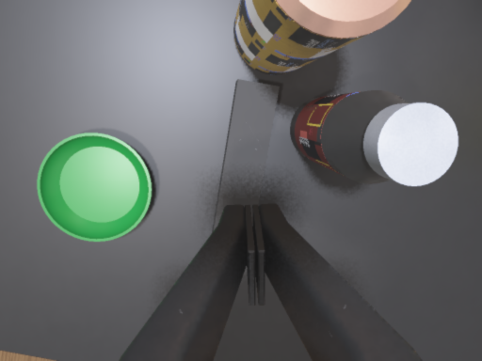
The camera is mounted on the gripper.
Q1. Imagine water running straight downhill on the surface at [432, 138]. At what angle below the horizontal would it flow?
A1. 0 deg

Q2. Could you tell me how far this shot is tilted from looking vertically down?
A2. 11 deg

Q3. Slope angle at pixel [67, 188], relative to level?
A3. 0 deg

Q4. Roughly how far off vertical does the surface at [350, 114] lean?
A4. 19 deg

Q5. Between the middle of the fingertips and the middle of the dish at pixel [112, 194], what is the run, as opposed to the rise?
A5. 3.5 inches

